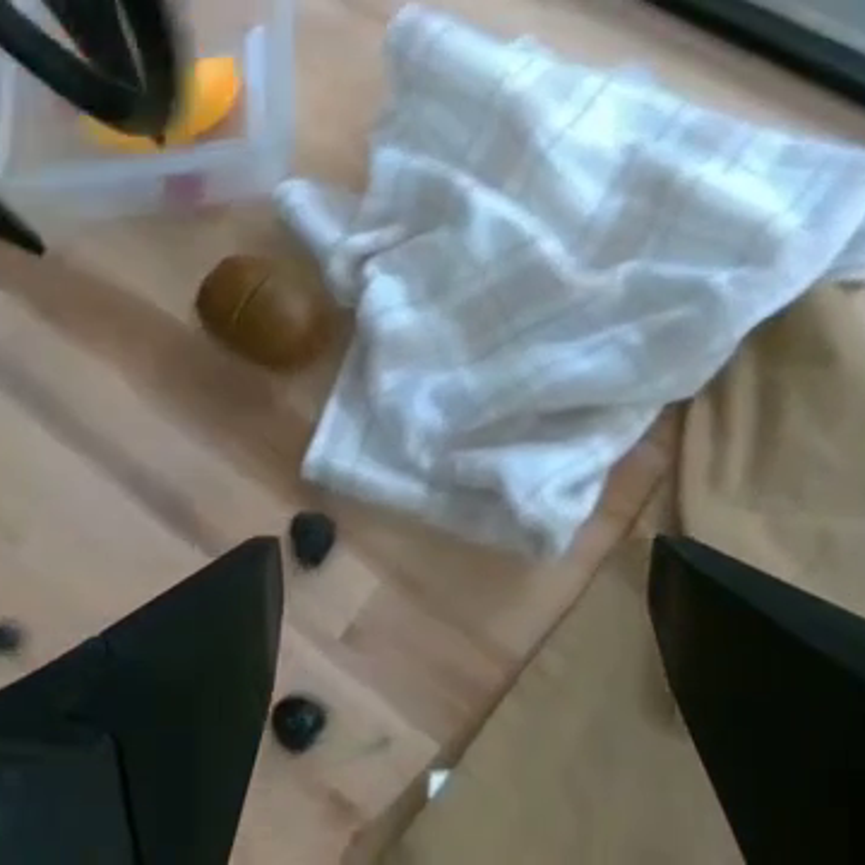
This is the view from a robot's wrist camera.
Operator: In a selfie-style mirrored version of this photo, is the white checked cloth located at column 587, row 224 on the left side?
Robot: yes
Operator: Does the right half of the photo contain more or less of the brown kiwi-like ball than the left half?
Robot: less
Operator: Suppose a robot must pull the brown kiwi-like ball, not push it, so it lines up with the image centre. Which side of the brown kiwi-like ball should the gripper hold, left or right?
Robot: right
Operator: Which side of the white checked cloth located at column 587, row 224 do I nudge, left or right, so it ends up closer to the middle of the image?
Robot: right
